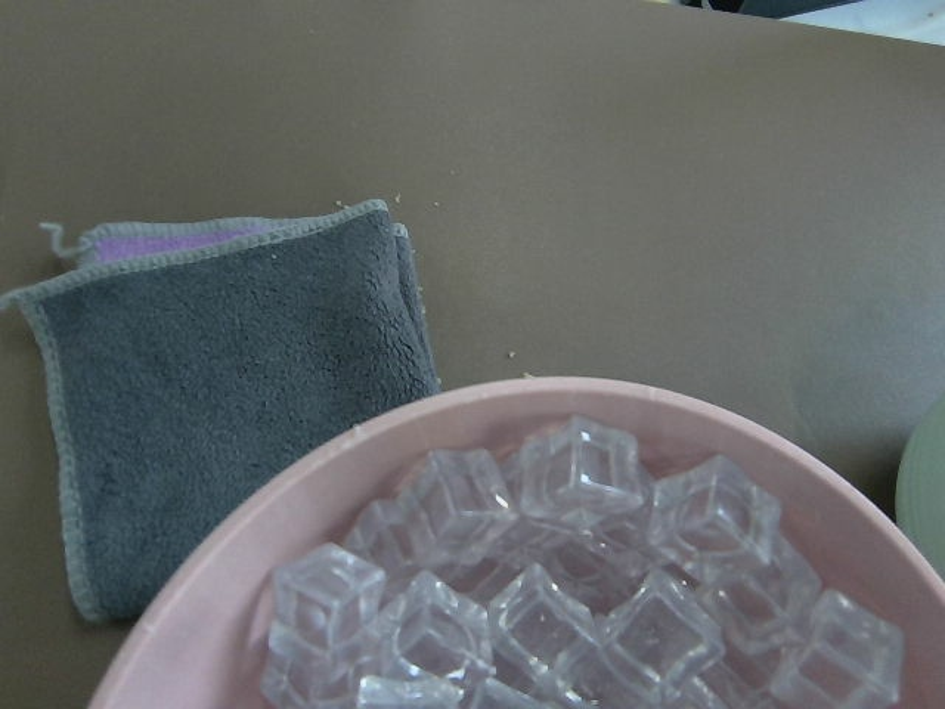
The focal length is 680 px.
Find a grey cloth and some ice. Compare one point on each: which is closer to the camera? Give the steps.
Grey cloth: pixel (204, 365), depth: about 23.4 cm
Ice: pixel (713, 523), depth: about 16.4 cm
Comparison: 16.4 < 23.4
Closer: ice
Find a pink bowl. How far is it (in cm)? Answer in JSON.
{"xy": [195, 650], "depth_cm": 14.8}
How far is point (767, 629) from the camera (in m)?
0.17
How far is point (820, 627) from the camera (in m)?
0.16
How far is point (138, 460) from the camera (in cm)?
22.1
